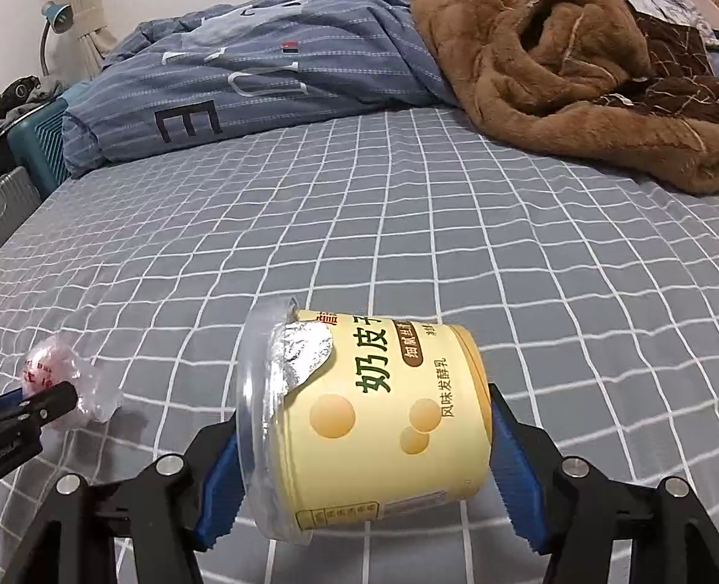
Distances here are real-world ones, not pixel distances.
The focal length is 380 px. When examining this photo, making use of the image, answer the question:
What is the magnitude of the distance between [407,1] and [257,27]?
0.34 meters

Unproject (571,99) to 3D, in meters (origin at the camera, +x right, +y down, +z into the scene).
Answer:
(0.317, -0.296, 0.450)

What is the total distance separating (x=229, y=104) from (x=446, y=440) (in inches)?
30.30

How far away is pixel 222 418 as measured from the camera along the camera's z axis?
8.96 inches

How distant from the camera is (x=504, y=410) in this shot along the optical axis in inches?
3.79

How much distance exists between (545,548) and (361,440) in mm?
51

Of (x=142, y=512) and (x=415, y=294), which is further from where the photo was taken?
(x=415, y=294)

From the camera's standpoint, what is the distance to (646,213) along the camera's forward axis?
33.3cm

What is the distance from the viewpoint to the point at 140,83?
648 millimetres

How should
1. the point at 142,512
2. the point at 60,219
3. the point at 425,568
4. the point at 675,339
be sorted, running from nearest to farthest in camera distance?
the point at 142,512, the point at 425,568, the point at 675,339, the point at 60,219

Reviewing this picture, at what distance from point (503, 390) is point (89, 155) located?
1054mm

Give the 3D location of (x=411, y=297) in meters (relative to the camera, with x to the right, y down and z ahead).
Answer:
(0.040, 0.004, 0.284)

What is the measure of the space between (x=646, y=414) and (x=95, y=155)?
1136mm

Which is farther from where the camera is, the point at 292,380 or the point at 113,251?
the point at 113,251

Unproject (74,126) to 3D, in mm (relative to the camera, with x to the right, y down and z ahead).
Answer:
(-765, -442, 714)

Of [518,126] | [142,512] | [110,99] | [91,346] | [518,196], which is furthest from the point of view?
[110,99]

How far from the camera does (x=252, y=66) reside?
0.63 metres

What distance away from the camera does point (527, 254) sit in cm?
30.4

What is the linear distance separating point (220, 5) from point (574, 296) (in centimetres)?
115.1

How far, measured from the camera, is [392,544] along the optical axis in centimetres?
15.4

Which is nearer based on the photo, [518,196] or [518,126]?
[518,196]

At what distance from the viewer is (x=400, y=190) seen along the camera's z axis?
1.423 feet

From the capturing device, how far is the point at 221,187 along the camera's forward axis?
0.53 metres
